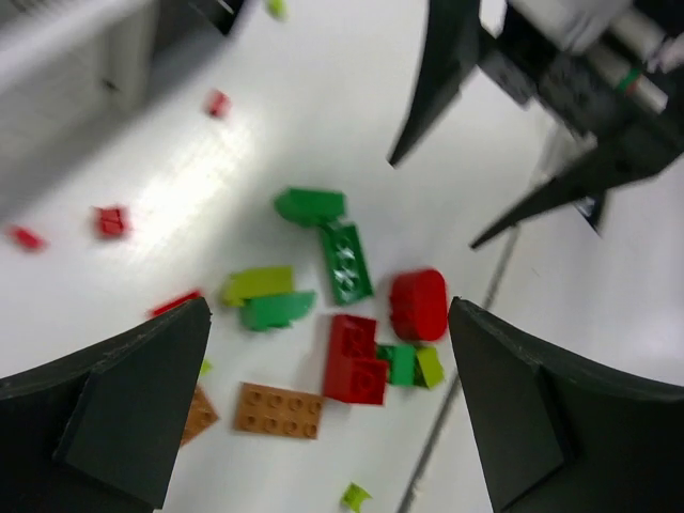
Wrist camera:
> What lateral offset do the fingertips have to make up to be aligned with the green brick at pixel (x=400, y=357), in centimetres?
right 5.0 centimetres
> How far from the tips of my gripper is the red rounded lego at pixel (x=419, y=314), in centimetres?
20.7 centimetres
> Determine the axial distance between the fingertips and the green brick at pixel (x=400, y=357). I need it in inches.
2.7 inches
